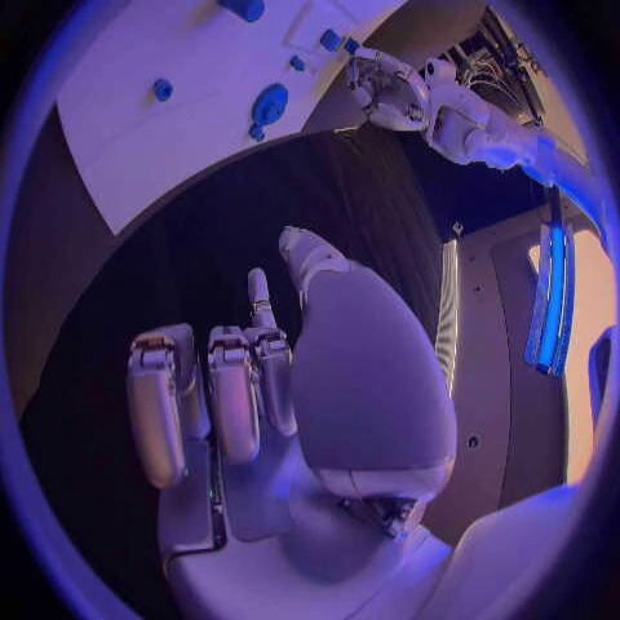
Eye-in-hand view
Operator: How far is the surface at (164, 222) beyond the surface at (206, 131) as seen from the camera? No need to be exact.
Robot: 0.04 metres
Operator: From this vantage point, how far off is the surface at (213, 167)? No need to be exact.
Robot: 0.21 metres
Operator: Can you see whether the surface at (443, 345) or the surface at (456, 284) is farther from the camera?
Robot: The surface at (456, 284)
Operator: Can you measure the surface at (206, 131) to the surface at (456, 284)? No need to be exact.
Robot: 2.36 metres
Operator: Where along the depth axis is the surface at (162, 203), counting from the camera? No need to be exact.
Robot: 0.18 metres
